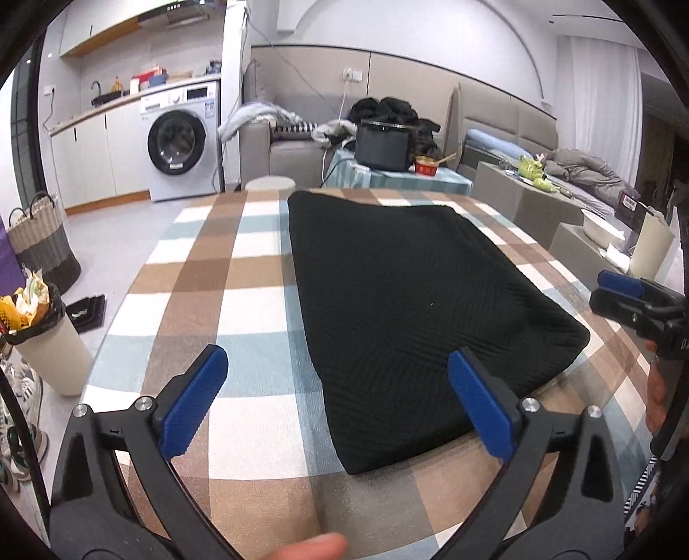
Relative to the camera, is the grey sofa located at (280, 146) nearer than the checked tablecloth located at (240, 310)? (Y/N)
N
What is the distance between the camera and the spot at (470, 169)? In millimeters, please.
Its depth is about 2346 mm.
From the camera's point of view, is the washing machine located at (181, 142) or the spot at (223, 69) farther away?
The washing machine located at (181, 142) sits farther back.
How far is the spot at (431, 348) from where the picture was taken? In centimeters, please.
Looks like 21.5 cm.
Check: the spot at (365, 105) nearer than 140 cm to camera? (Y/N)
N
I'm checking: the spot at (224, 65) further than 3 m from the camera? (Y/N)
N
